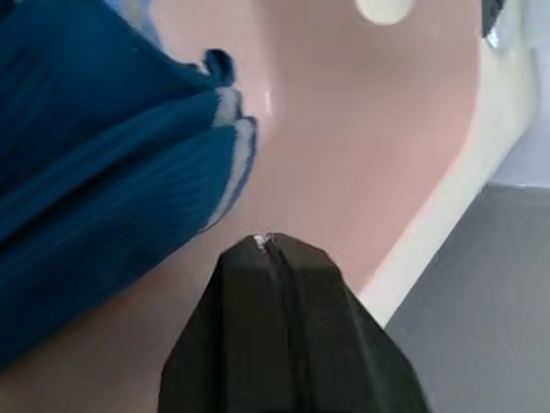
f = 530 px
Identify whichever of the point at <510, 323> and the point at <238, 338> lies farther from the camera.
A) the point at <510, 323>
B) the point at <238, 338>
A
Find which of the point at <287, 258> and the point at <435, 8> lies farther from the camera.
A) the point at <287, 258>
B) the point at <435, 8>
B
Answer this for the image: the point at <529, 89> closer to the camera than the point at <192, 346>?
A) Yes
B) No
B
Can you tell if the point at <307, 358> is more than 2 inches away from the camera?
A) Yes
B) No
A
